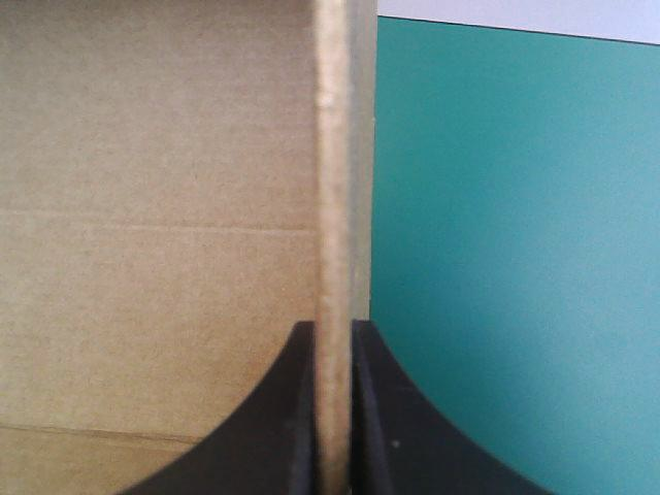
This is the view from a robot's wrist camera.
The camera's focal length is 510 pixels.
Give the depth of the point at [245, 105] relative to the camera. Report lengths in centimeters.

17.1 cm.

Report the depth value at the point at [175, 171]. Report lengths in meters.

0.177 m.

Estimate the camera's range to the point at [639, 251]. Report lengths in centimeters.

35.3 cm.

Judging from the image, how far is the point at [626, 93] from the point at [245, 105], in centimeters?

35.3 cm.

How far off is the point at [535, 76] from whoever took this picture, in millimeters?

441 mm.

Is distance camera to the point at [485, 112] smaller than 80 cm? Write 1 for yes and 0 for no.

1

